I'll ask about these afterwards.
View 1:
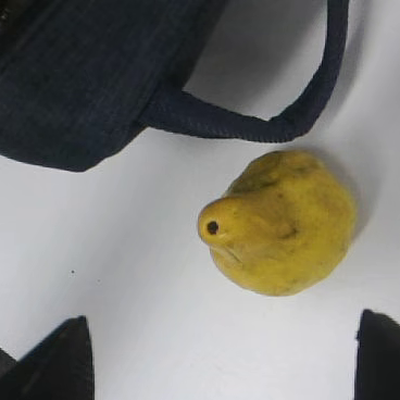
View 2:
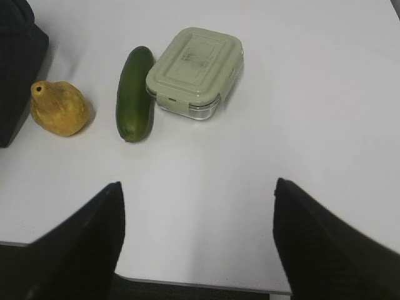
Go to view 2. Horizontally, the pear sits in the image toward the left.
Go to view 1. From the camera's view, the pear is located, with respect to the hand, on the right.
